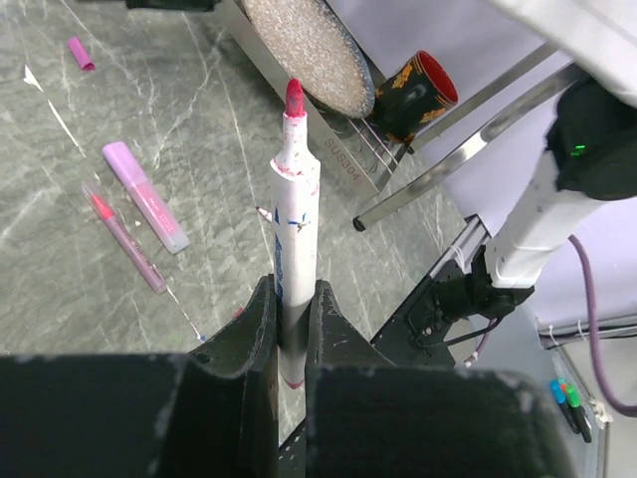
depth to point column 318, row 308 ... 0.110 metres
distance camera to point column 22, row 324 ... 0.285 metres
relative depth point column 560, row 378 wrt point column 536, row 75 ... 0.122 metres
point column 22, row 324 distance from point column 430, row 244 ... 0.576 metres
camera-nearest of point column 430, row 244 and point column 217, row 176 ... point column 217, row 176
point column 311, row 158 distance to camera ... 0.093 metres
